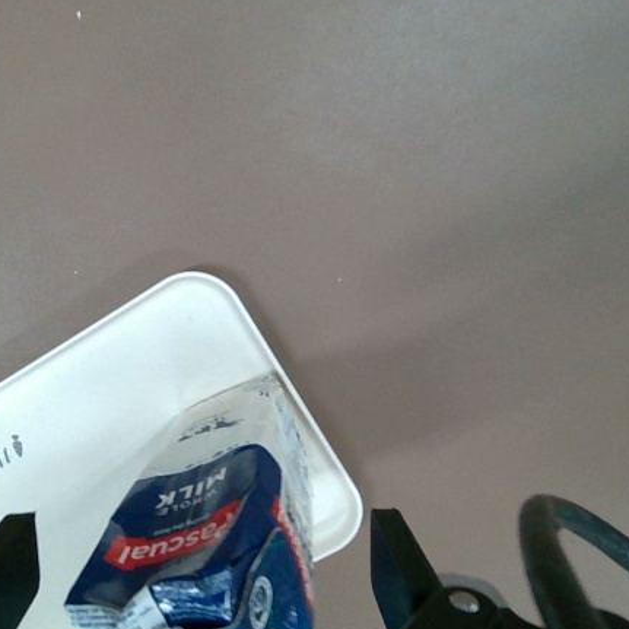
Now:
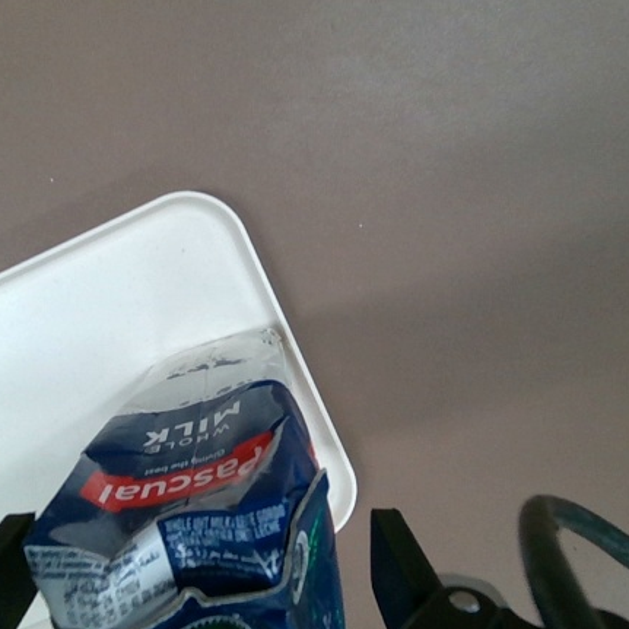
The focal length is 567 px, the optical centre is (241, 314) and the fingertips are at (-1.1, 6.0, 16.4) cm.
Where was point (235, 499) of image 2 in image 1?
[199, 565]
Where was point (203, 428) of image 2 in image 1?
[199, 491]
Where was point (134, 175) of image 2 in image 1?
[142, 261]
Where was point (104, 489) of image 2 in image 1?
[123, 551]
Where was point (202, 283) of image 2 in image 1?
[209, 345]
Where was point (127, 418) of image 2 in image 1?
[146, 481]
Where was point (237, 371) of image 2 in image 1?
[230, 433]
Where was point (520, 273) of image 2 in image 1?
[493, 306]
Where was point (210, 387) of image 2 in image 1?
[209, 450]
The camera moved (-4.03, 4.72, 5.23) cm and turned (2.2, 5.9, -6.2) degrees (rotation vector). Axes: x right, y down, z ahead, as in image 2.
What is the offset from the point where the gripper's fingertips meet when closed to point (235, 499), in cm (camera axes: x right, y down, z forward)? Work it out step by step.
In image 1: (199, 565)
Lens distortion: small
With the camera's turn undone = (199, 565) rotated by (-2.2, -5.9, 6.2) degrees = (109, 586)
Disparity in x = 109 - 235 = -126 px
Pixels from centre = 109 - 241 = -132 px
Depth = (focal length * move right - pixels from centre * move ahead) / disparity = (567 * (-4.03) - (-132) * 5.23) / (-126) = (-2285.01 - (-690.36)) / (-126) = -1594.65 / (-126) = 12.7 cm
Right of the camera = (x - centre x) * depth / focal length = (235 - 241) * 12.7 / 567 = -0.1 cm
Down from the camera = (y - centre y) * depth / focal length = (499 - 314) * 12.7 / 567 = 4.1 cm
Offset = (right, down, depth) - fingertips = (-0.1, 4.1, 12.7) - (-1.1, 6.0, 16.4) = (1.0, -1.9, -3.7) cm
Between the fingers? no
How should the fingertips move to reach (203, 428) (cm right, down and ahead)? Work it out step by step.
In image 1: (199, 491)
Lens distortion: small
With the camera's turn undone = (199, 491) rotated by (-2.2, -5.9, 6.2) degrees = (118, 509)
Disparity in x = 118 - 203 = -85 px
Pixels from centre = 118 - 241 = -123 px
Depth = (focal length * move right - pixels from centre * move ahead) / disparity = (567 * (-4.03) - (-123) * 5.23) / (-85) = (-2285.01 - (-643.29)) / (-85) = -1641.72 / (-85) = 19.3 cm
Right of the camera = (x - centre x) * depth / focal length = (203 - 241) * 19.3 / 567 = -1.3 cm
Down from the camera = (y - centre y) * depth / focal length = (428 - 314) * 19.3 / 567 = 3.9 cm
Offset = (right, down, depth) - fingertips = (-1.3, 3.9, 19.3) - (-1.1, 6.0, 16.4) = (-0.2, -2.1, 2.9) cm
Between the fingers? no
